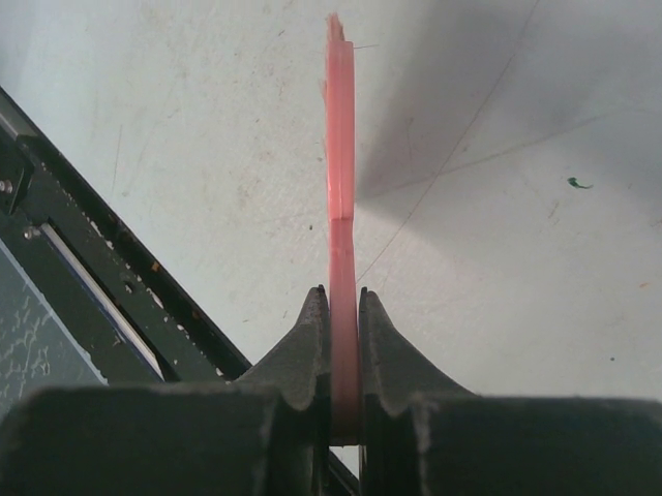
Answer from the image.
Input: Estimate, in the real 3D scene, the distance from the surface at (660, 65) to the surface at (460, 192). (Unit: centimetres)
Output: 12
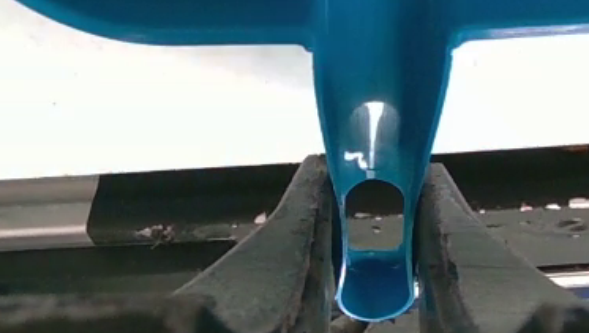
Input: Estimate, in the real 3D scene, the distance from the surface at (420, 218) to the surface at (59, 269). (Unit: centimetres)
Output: 15
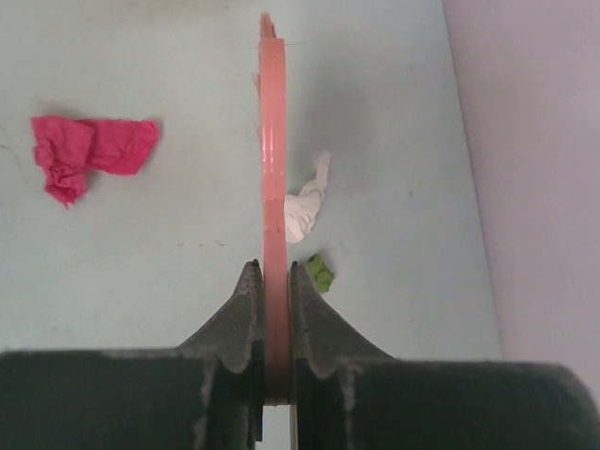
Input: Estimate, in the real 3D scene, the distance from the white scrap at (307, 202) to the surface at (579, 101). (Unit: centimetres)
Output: 23
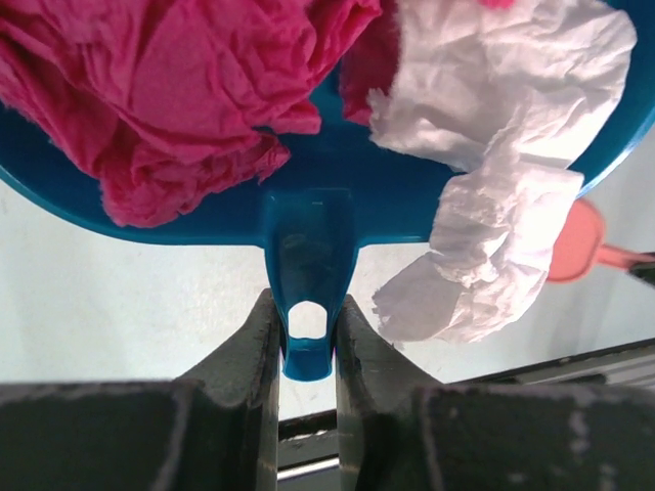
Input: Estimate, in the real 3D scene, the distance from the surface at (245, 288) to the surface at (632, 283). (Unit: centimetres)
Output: 58
